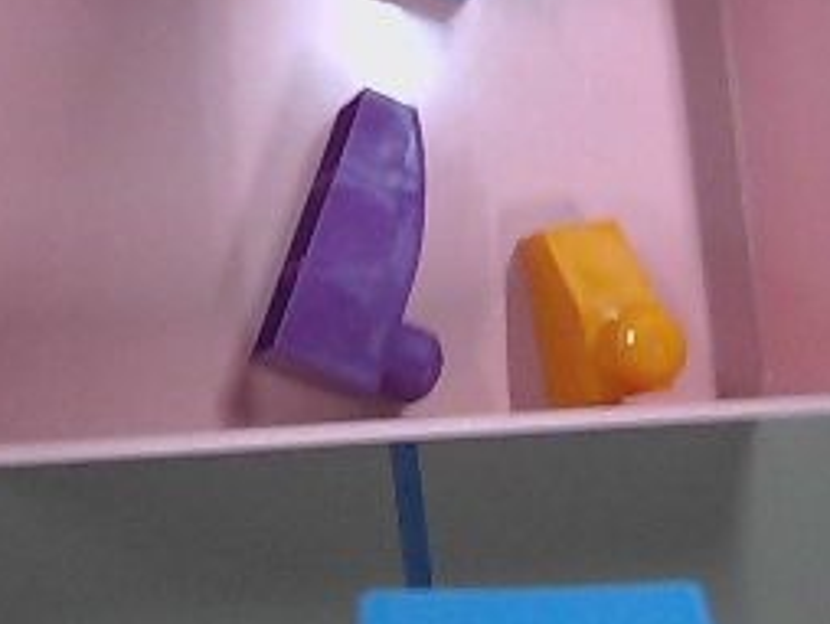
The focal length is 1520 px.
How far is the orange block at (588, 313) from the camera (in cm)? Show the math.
True size ≈ 4.4 cm
Edge pixels: (537, 324), (659, 300)
Size in pixels = √((659 - 537)² + (324 - 300)²) = 124 px
Depth = focal length · true size / size in pixels = 1520 · 4.4 / 124 = 53.9 cm
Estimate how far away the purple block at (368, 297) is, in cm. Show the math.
True size ≈ 8.7 cm
Edge pixels: (337, 386), (423, 146)
Size in pixels = √((423 - 337)² + (386 - 146)²) = 255 px
Depth = focal length · true size / size in pixels = 1520 · 8.7 / 255 = 51.9 cm
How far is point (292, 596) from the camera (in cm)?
49.8
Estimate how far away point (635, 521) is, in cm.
54.8
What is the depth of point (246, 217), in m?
0.519
